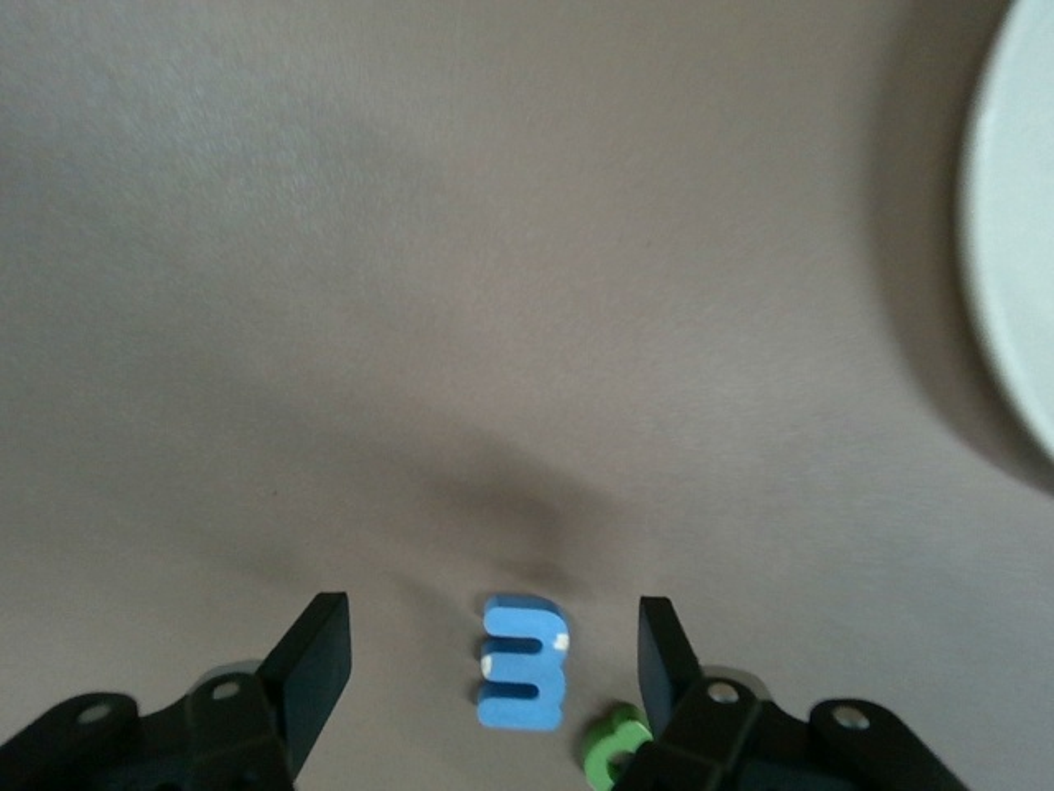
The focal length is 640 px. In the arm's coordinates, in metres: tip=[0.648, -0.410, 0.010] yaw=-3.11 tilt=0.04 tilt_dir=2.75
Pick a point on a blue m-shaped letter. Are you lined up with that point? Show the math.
Blue m-shaped letter: pixel (527, 663)
Spot straight below the gripper: (493, 626)
Gap right in the image ≈ 0.009 m
Gap up in the image ≈ -0.011 m
Image right, in the arm's axes = (cos(yaw), sin(yaw)) = (cos(-3.11), sin(-3.11)) = (-1.000, -0.032)
Image up, in the arm's axes = (-sin(yaw), cos(yaw)) = (0.032, -1.000)
Move = gap right * image right + gap up * image up = 0.009 * (-1.000, -0.032) + (-0.011) * (0.032, -1.000) = (-0.009, 0.011) m
New position = tip + move = (0.648, -0.410) + (-0.009, 0.011) = (0.639, -0.399) m
Length of the move = sqrt((-0.009)^2 + 0.011^2) = 0.014 m
Lined up (within 0.02 m)? 0.014 < 0.02, so yes
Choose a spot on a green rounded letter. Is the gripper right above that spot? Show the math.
Green rounded letter: pixel (615, 745)
Spot straight below the gripper: (493, 626)
Gap right in the image ≈ 0.033 m
Gap up in the image ≈ -0.038 m
Image right, in the arm's axes = (cos(yaw), sin(yaw)) = (cos(-3.11), sin(-3.11)) = (-1.000, -0.032)
Image up, in the arm's axes = (-sin(yaw), cos(yaw)) = (0.032, -1.000)
Move = gap right * image right + gap up * image up = 0.033 * (-1.000, -0.032) + (-0.038) * (0.032, -1.000) = (-0.034, 0.037) m
New position = tip + move = (0.648, -0.410) + (-0.034, 0.037) = (0.614, -0.373) m
Length of the move = sqrt((-0.034)^2 + 0.037^2) = 0.050 m
Lined up (within 0.02 m)? 0.050 >= 0.02, so no
